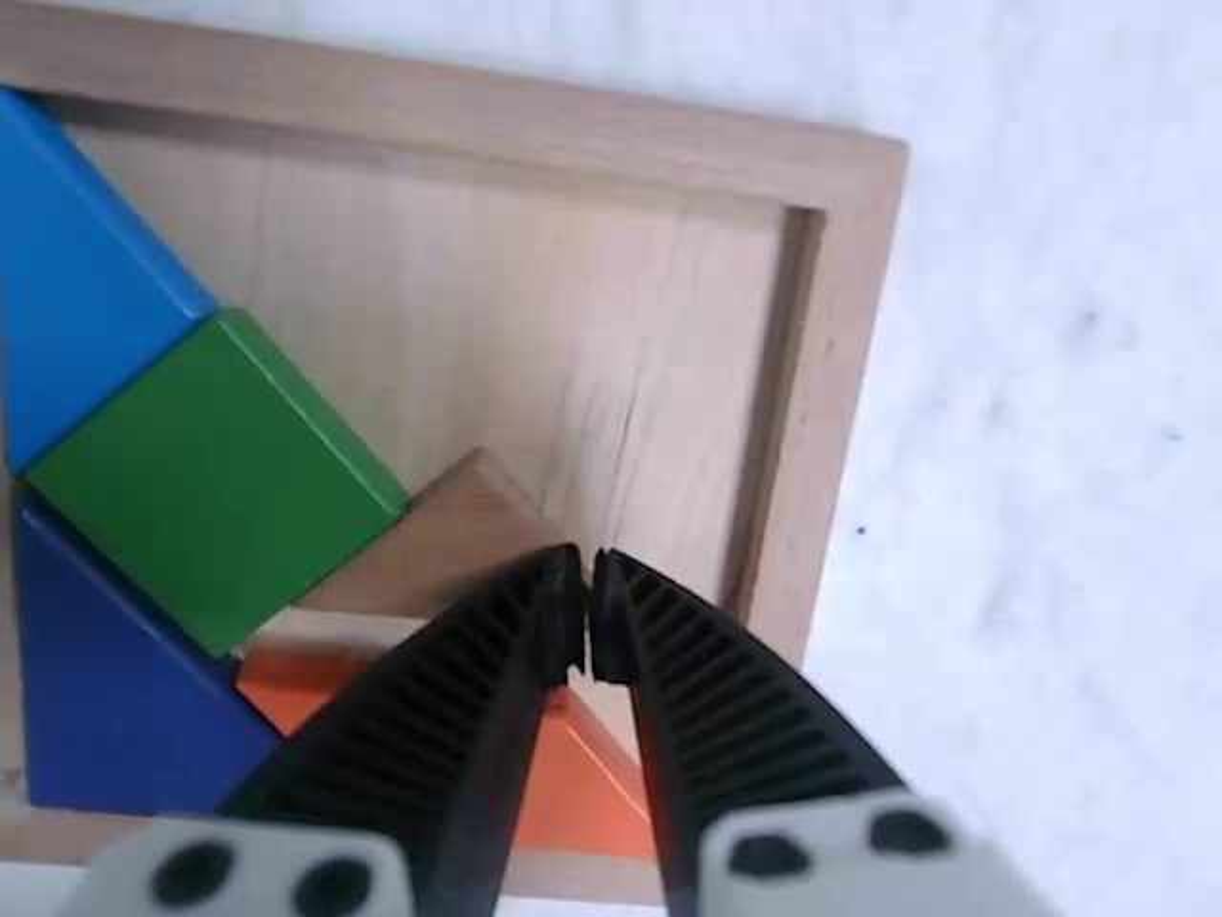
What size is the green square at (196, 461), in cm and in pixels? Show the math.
Physical size ~ 3.4 cm
Endpoints: (129, 387), (308, 585)
Apparent size = sqrt((308 - 129)**2 + (585 - 387)**2) = 267 px
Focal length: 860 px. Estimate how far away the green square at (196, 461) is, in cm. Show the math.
Distance from the camera = focal length * physical size / apparent size = 860 * 3.4 / 267 = 11.0 cm
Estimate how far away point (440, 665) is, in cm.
10.2
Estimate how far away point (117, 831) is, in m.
0.129
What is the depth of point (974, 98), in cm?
11.5
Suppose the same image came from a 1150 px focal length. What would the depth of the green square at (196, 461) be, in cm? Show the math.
Distance from the camera = focal length * physical size / apparent size = 1150 * 3.4 / 267 = 14.6 cm
